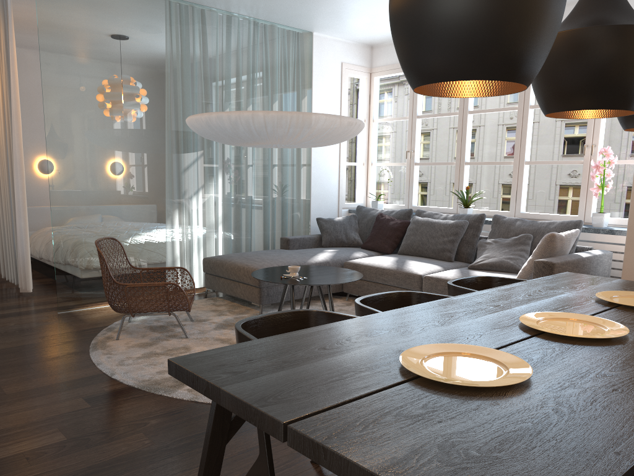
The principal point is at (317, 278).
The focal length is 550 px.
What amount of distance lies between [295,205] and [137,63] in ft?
7.31

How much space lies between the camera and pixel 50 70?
443 centimetres

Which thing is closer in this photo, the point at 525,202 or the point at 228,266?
the point at 228,266

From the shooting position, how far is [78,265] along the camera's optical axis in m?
4.80

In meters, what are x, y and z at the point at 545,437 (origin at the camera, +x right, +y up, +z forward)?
(0.47, -0.32, 1.12)

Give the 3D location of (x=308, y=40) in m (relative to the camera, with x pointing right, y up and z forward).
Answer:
(-0.10, 2.65, 6.08)

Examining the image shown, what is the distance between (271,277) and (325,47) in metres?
3.51

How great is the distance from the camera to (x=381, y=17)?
5498mm

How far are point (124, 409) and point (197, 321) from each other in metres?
1.72

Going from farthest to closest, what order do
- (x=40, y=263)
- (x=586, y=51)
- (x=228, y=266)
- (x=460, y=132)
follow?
(x=40, y=263) > (x=460, y=132) > (x=228, y=266) > (x=586, y=51)

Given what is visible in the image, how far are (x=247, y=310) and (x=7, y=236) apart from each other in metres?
2.83

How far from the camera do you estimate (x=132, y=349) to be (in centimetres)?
377

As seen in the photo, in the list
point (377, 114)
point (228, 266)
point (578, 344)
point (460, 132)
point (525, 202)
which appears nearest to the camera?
point (578, 344)

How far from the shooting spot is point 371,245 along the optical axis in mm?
5809

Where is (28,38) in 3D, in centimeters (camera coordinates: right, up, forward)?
(-349, 291, 662)

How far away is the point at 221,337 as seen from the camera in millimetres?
4069

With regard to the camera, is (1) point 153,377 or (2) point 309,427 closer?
(2) point 309,427

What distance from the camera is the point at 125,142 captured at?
193 inches

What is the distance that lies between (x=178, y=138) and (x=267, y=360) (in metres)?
4.18

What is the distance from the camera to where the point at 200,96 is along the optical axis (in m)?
5.33

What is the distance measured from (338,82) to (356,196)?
37.4 m

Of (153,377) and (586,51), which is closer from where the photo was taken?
(586,51)

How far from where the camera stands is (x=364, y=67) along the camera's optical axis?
669 centimetres
